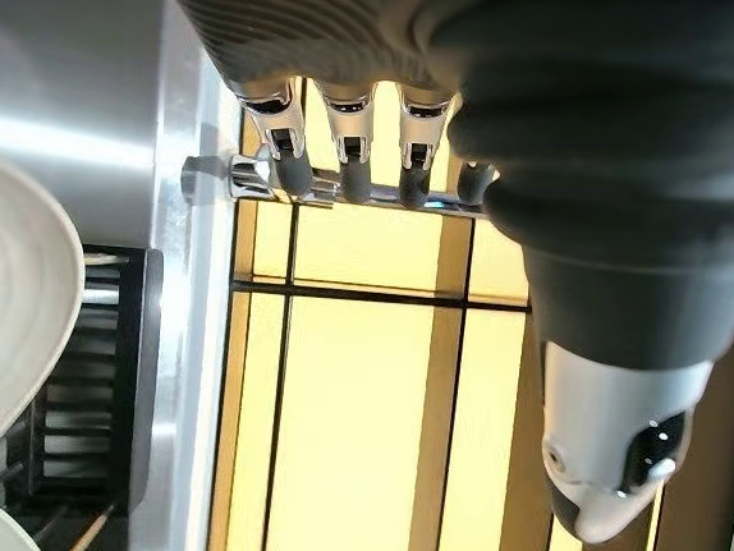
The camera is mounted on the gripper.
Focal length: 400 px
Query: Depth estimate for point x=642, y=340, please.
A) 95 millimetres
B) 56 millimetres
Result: B) 56 millimetres
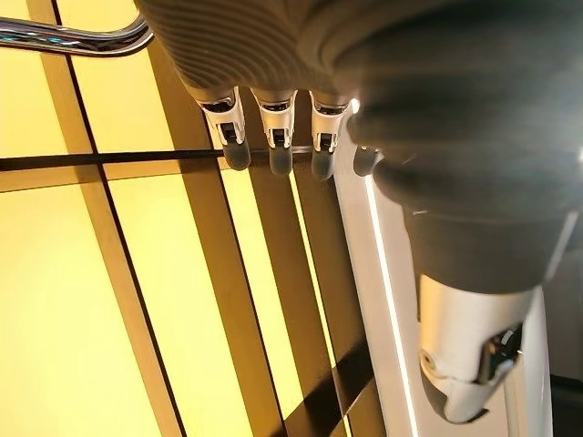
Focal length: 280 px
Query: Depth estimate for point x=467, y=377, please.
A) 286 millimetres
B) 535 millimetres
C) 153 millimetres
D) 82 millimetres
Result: D) 82 millimetres
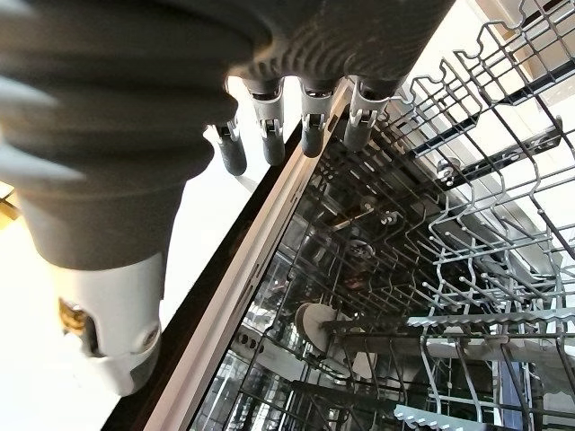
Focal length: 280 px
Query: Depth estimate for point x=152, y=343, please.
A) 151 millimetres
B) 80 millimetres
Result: B) 80 millimetres
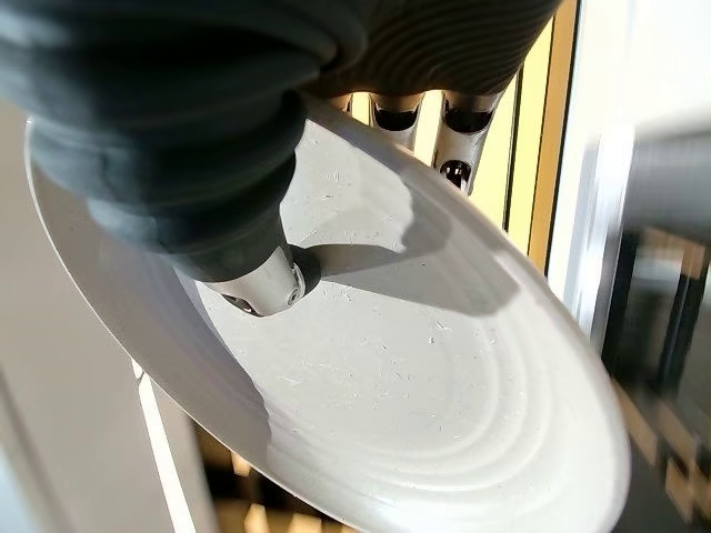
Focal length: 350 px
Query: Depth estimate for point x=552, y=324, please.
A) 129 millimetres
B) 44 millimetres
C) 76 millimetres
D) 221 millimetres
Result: C) 76 millimetres
